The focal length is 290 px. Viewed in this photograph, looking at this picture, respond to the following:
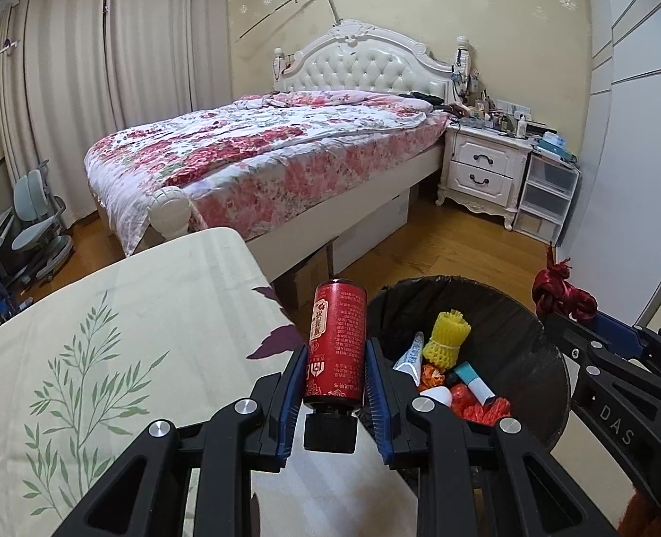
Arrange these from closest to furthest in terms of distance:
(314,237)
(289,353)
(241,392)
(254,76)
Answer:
(241,392) → (289,353) → (314,237) → (254,76)

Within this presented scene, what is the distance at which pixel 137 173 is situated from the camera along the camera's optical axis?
62.8cm

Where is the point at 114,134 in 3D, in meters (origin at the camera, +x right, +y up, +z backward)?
(-1.436, 0.904, -1.379)

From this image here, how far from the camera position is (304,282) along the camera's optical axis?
3.489 feet

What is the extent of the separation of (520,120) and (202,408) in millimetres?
2048

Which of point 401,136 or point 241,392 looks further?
point 401,136

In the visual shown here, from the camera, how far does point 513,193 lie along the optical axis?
4.711ft

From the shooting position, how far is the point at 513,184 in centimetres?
140.5

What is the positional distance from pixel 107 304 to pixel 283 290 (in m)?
0.802

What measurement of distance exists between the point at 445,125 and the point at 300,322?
137.8 centimetres

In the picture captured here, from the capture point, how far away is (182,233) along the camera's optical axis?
1.772 feet

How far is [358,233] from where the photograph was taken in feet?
4.129

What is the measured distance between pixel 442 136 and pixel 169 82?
8.322 ft

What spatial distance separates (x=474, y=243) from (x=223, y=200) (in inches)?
52.06

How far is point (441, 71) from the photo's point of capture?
1.592 m

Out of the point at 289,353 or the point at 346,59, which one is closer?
the point at 289,353

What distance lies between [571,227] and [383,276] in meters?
1.156

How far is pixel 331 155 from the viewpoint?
2.827ft

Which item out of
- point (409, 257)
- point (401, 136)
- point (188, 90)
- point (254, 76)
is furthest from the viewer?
point (254, 76)

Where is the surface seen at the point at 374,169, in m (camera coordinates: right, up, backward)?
(0.172, 0.390, -1.093)

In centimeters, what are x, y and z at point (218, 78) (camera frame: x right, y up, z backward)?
(-121.4, 208.2, -249.6)

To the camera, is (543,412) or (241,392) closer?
(241,392)

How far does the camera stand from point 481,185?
1.536 meters
